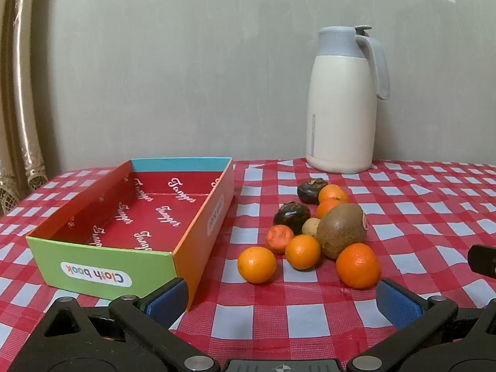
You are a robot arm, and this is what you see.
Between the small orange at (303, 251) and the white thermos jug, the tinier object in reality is the small orange.
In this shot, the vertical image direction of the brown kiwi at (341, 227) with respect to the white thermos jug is down.
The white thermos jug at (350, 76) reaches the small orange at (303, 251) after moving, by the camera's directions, 0.09 m left, 0.26 m down and 0.18 m back.
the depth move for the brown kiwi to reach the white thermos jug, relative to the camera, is farther
